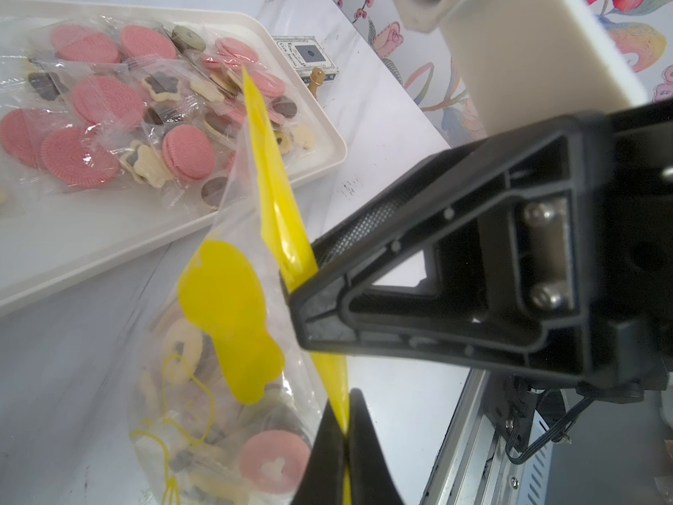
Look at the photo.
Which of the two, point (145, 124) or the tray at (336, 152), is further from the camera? the tray at (336, 152)
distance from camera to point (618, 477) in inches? 15.3 inches
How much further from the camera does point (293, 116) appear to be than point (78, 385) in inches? 6.1 inches
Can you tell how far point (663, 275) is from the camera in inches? 2.4 inches
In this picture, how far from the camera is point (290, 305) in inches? 2.9 inches
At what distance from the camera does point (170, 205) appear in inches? 9.5 inches
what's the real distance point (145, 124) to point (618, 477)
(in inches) 27.3 inches
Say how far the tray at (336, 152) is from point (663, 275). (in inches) 13.0 inches
